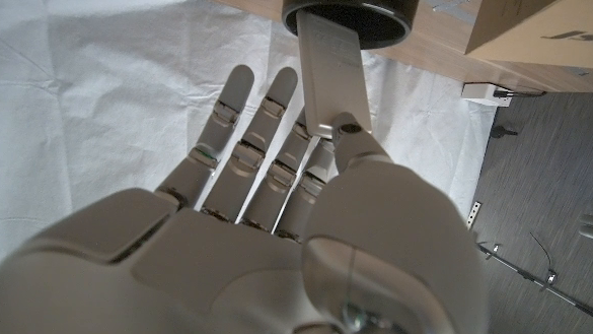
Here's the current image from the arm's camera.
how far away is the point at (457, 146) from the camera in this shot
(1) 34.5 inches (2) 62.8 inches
(1)
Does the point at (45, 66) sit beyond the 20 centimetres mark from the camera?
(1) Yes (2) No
(1)
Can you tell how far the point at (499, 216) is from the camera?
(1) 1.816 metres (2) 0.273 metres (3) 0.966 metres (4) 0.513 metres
(1)
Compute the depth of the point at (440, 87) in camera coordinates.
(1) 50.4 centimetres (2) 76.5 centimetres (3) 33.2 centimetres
(2)
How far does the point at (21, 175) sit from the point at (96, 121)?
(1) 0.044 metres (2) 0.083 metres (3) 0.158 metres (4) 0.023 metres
(3)
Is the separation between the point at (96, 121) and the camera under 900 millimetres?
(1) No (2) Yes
(2)
